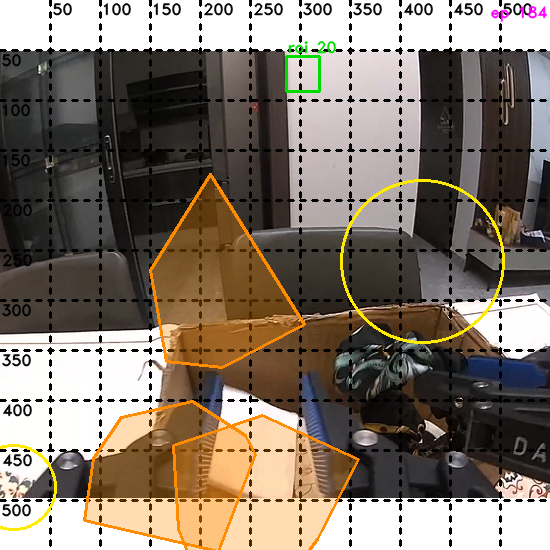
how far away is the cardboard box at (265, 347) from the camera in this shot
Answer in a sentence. Looking through the camera, the cardboard box at (265, 347) is about 23.9 cm away.
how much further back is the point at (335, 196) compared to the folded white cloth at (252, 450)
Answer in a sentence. With the folded white cloth at (252, 450) set to zero depth, the point at (335, 196) sits at 107.7 cm.
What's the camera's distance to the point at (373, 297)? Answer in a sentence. From the lens, the point at (373, 297) is about 57.5 cm away.
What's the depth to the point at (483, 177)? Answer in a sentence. The point at (483, 177) appears at a camera distance of 203.9 cm.
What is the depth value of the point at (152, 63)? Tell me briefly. The point at (152, 63) is at a depth of 254.1 cm.
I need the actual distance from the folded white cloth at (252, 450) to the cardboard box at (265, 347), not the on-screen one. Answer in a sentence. A straight line from the folded white cloth at (252, 450) to the cardboard box at (265, 347) would be 8.2 cm long.
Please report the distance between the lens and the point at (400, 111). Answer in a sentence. In camera coordinates, the point at (400, 111) has a depth of 112.3 cm.
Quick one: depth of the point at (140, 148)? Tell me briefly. The camera depth at the point at (140, 148) is 308.7 cm.
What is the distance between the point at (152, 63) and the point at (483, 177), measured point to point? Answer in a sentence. The direct distance between the point at (152, 63) and the point at (483, 177) works out to 334.3 cm.
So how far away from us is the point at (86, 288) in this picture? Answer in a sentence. The camera is separated from the point at (86, 288) by 50.3 cm.
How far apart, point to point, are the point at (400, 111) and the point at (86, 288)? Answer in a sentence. From the point at (400, 111) to the point at (86, 288) it is 131.3 cm.
